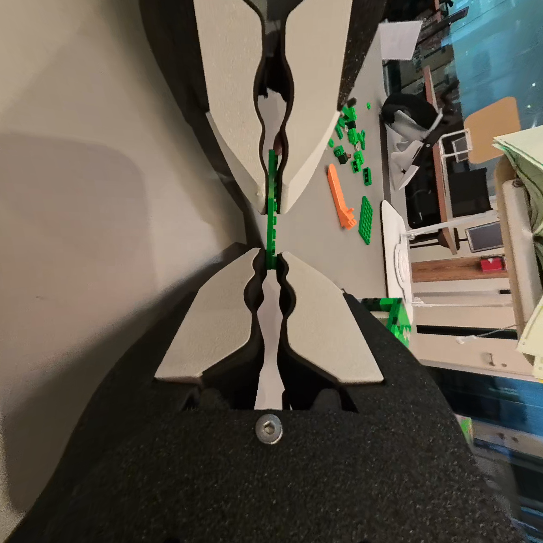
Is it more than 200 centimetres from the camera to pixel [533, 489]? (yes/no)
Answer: yes
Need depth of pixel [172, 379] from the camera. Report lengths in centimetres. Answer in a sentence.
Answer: Seen from the camera, pixel [172, 379] lies at a depth of 6.3 centimetres.
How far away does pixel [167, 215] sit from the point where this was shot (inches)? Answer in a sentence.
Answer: From where the picture was taken, pixel [167, 215] is about 4.4 inches away.
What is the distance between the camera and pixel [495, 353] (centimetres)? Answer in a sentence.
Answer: Seen from the camera, pixel [495, 353] lies at a depth of 278.9 centimetres.
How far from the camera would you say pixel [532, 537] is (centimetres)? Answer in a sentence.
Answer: The range from the camera to pixel [532, 537] is 275.5 centimetres.
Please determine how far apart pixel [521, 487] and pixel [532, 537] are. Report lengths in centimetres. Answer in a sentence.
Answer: The Euclidean distance from pixel [521, 487] to pixel [532, 537] measures 85.8 centimetres.
